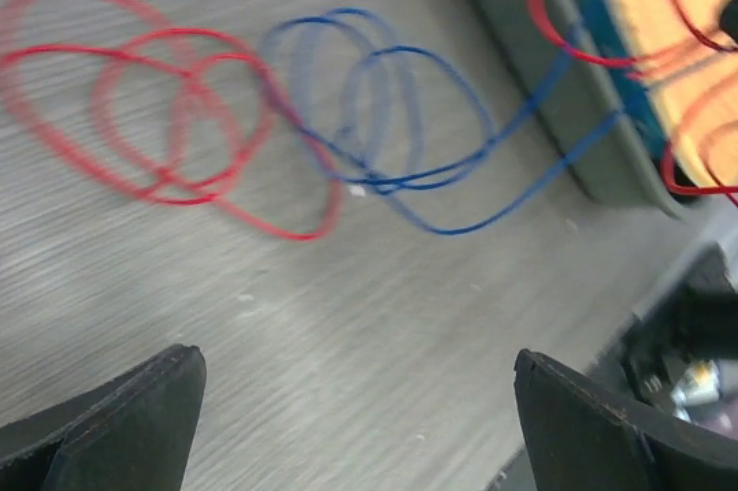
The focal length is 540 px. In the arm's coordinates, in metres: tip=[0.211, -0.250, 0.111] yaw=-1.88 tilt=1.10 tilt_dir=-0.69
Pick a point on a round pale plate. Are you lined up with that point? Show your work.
Round pale plate: pixel (651, 28)
Spot straight below the gripper: (226, 353)
Offset right in the image ≈ 0.204 m
Offset up in the image ≈ 0.176 m
Image right, in the arm's axes = (cos(yaw), sin(yaw)) = (cos(-1.88), sin(-1.88)) = (-0.304, -0.953)
Image up, in the arm's axes = (-sin(yaw), cos(yaw)) = (0.953, -0.304)
Move = offset right × image right + offset up × image up = 0.204 × (-0.304, -0.953) + 0.176 × (0.953, -0.304) = (0.106, -0.248) m
New position = tip + move = (0.211, -0.250) + (0.106, -0.248) = (0.317, -0.498) m
Length of the move = √(0.106² + (-0.248)²) = 0.270 m
Lined up (within 0.02 m)? 0.270 ≥ 0.02, so no
